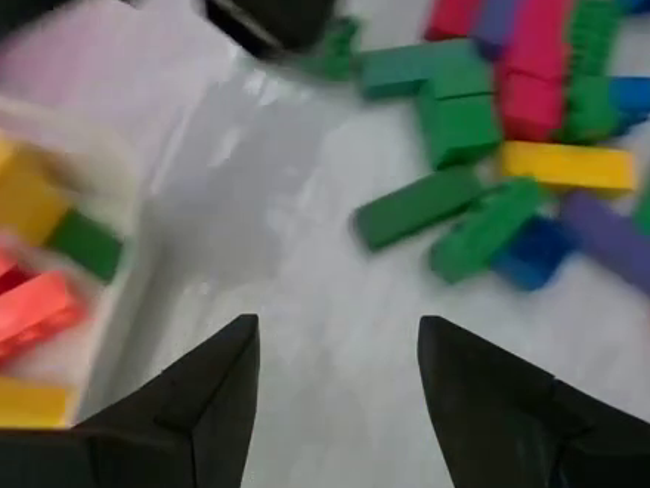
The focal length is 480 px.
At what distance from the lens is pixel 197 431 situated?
6.1cm

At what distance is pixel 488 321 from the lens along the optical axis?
273mm

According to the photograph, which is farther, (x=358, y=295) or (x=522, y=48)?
(x=522, y=48)

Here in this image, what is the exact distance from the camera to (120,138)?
272mm

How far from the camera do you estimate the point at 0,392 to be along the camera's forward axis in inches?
7.62

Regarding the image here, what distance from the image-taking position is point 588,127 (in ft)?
0.922

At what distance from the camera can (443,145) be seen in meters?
0.269

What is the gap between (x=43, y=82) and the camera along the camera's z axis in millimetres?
275

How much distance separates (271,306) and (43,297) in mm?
112

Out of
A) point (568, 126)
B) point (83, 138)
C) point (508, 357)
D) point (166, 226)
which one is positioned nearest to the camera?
point (508, 357)

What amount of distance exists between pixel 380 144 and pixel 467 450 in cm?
23.2

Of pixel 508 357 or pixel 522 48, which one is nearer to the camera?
pixel 508 357

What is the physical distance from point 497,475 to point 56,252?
0.760 ft

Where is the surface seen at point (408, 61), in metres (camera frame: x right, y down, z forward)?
(0.049, -0.109, 0.294)

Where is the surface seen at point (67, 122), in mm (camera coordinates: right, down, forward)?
(-107, -51, 191)

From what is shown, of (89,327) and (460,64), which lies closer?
(89,327)

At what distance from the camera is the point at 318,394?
24.9 cm

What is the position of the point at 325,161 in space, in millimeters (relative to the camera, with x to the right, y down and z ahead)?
(0, -48, 286)

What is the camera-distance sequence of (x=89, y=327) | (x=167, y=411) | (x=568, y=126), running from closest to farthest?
(x=167, y=411), (x=89, y=327), (x=568, y=126)

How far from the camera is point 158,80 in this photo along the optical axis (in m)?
0.286

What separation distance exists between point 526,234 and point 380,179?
85 mm

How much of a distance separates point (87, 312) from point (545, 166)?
0.265m

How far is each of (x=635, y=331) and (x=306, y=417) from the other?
0.192 m
